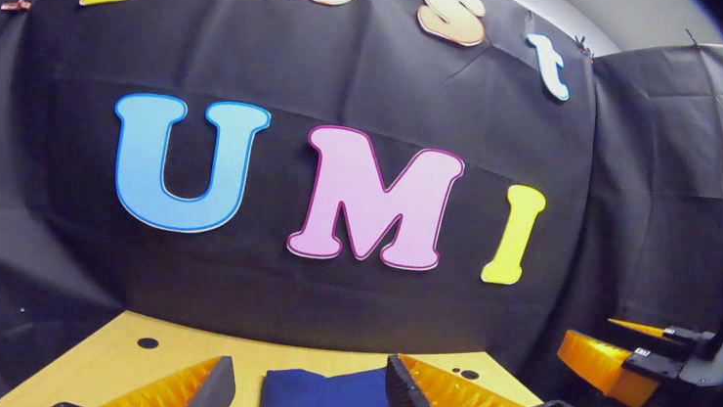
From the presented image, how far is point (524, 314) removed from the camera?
0.828m

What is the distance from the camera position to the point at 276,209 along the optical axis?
0.628m

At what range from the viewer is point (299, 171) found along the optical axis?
0.627 metres

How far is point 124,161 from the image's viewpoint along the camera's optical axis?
523 mm

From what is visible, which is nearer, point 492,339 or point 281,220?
point 281,220

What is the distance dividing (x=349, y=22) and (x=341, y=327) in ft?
2.710

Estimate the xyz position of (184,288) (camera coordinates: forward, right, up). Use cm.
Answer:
(62.7, -41.4, -22.7)

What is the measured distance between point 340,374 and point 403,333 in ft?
0.670

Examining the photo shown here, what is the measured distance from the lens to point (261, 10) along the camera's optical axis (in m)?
0.551

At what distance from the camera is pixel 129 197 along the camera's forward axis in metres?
0.540

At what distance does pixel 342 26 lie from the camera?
23.73 inches

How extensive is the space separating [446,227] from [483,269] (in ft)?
0.603

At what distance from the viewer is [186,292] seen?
0.631 m

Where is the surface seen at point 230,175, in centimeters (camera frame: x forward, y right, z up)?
(59.0, -26.4, 6.7)

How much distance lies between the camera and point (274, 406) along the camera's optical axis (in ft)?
1.501

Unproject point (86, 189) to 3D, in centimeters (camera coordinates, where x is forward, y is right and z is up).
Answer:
(51.0, -62.0, 4.7)

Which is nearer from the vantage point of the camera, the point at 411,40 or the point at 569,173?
the point at 411,40

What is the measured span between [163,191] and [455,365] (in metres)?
0.916

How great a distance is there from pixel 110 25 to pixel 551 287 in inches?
57.96

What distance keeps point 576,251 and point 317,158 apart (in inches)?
34.60

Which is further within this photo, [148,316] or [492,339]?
[492,339]
